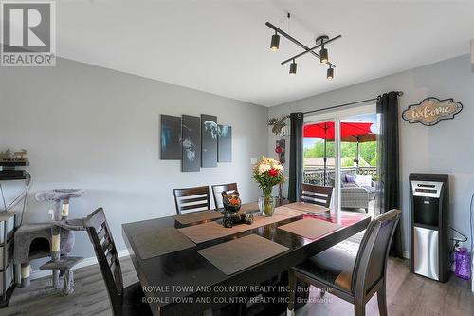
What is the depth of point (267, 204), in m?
1.93
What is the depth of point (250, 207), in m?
2.27
